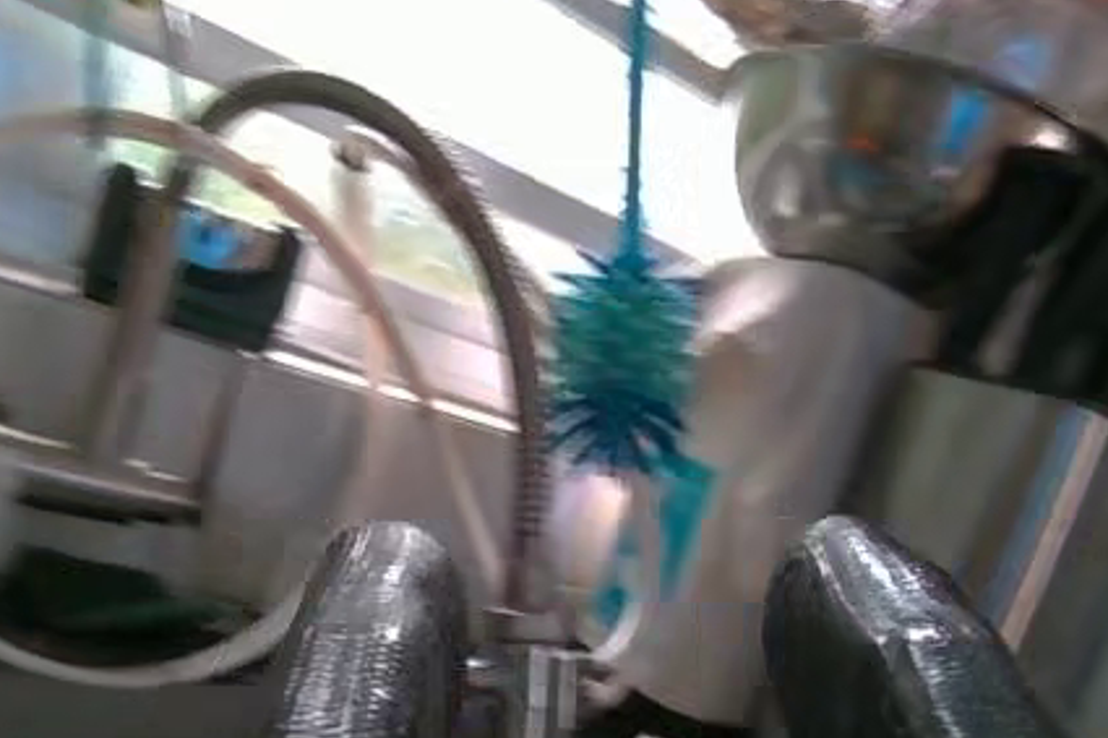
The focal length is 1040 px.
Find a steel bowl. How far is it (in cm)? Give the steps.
Pixel: (861, 134)
Edge pixels: (736, 163), (1075, 126)
Span in pixels = sqrt((1075 - 736)^2 + (163 - 126)^2) = 341 px
Physical span ≈ 15.5 cm
Depth = focal length * physical span / span in pixels = 1040 * 15.5 / 341 = 47.3 cm
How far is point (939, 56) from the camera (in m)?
0.441
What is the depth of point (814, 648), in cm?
9.0
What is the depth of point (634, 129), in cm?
43.1
